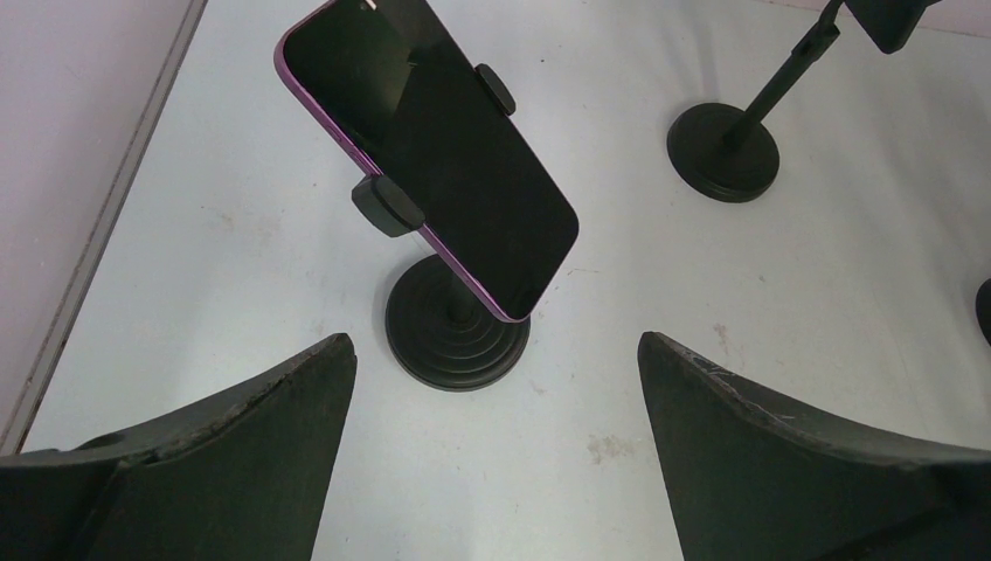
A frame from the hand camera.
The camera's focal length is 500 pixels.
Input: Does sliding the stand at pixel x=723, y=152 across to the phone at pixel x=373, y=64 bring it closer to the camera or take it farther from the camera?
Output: Closer
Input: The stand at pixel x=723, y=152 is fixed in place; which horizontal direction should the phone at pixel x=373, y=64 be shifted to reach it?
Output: Right
